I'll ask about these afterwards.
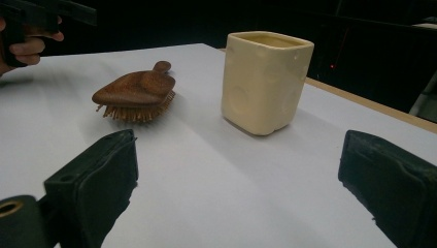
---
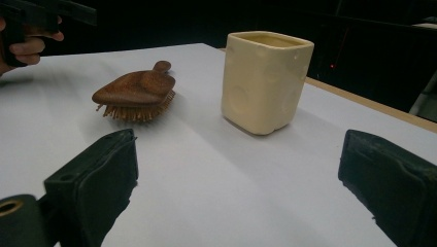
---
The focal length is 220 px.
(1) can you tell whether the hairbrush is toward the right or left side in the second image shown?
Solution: left
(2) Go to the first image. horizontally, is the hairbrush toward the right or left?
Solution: left
